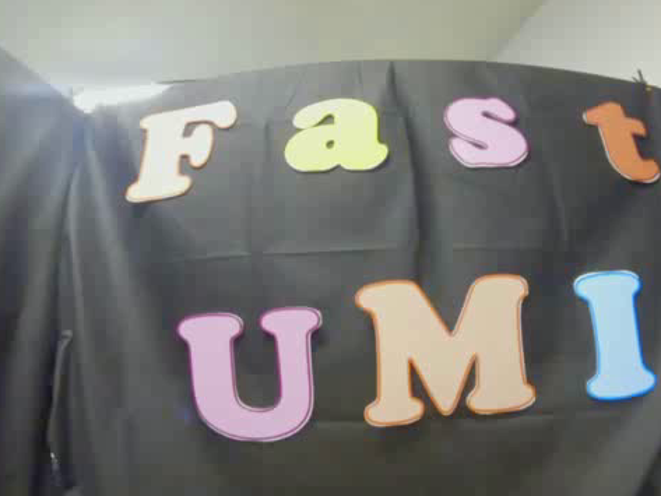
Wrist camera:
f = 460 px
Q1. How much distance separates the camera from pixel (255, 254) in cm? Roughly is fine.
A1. Somewhere near 92 centimeters.

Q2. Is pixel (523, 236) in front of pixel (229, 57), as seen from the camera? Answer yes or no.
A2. Yes.

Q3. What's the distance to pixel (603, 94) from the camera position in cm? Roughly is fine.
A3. Estimated at 111 centimeters.

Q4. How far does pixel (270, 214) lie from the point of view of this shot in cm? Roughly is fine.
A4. About 95 centimeters.

